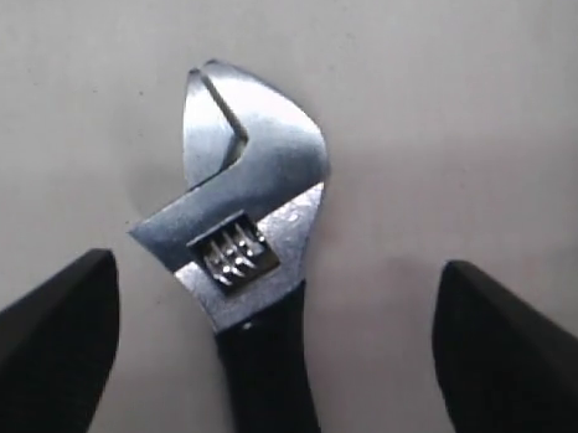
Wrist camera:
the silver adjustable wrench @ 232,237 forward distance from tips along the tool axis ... 0.025 metres
